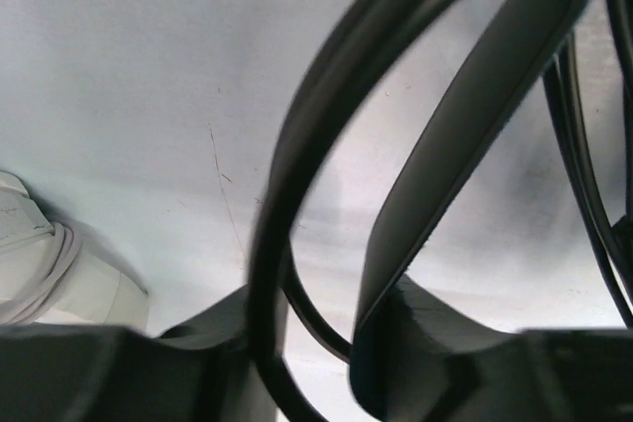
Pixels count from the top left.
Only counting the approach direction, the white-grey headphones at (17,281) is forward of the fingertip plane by 0.01 meters.
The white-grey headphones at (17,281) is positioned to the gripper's left.
